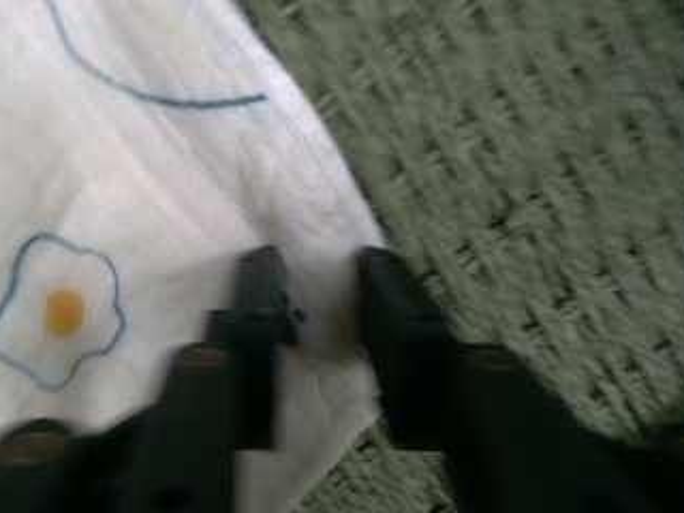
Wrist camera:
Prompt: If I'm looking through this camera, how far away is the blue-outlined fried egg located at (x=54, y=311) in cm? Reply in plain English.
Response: It's about 9.8 cm away.

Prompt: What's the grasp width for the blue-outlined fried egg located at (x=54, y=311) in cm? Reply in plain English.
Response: roughly 2.5 cm

